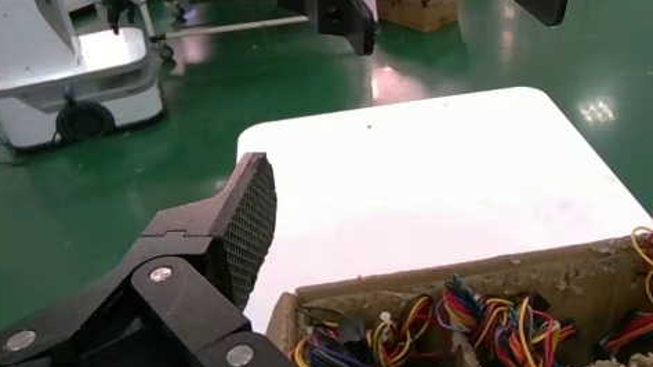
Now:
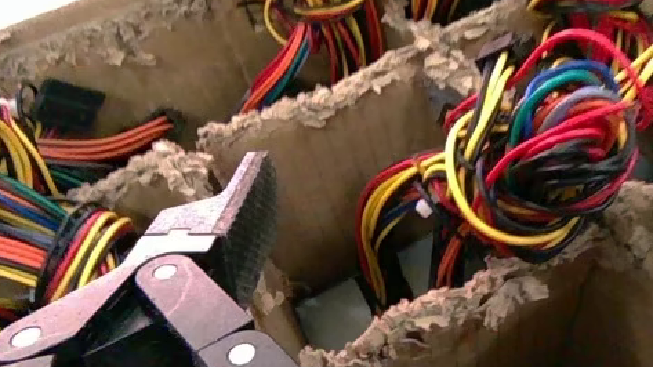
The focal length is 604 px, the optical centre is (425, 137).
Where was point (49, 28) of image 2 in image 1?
[537, 260]
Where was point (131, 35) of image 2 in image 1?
[573, 274]
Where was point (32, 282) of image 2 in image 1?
out of view
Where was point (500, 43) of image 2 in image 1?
out of view
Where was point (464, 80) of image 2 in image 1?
out of view
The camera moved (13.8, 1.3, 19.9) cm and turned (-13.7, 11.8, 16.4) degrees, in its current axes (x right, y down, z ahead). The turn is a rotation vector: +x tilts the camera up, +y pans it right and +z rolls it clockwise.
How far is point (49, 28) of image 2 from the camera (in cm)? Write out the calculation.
Match in image 1: (537, 260)
Lens distortion: small
Corrected for the turn = (537, 260) rotated by (13.7, -11.8, -16.4) degrees = (420, 97)
Disparity in x = 420 - 49 = 371 px
Pixels from centre = 420 - 425 = -5 px
Depth = (focal length · move right - pixels from centre · move ahead) / disparity = (604 · 13.8 - (-5) · 19.9) / 371 = (8335.2 - (-99.5)) / 371 = 8434.7 / 371 = 22.7 cm
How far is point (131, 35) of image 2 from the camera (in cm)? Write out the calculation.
Match in image 1: (573, 274)
Lens distortion: small
Corrected for the turn = (573, 274) rotated by (13.7, -11.8, -16.4) degrees = (456, 99)
Disparity in x = 456 - 131 = 325 px
Pixels from centre = 456 - 425 = 31 px
Depth = (focal length · move right - pixels from centre · move ahead) / disparity = (604 · 13.8 - 31 · 19.9) / 325 = (8335.2 - 616.9) / 325 = 7718.3 / 325 = 23.7 cm
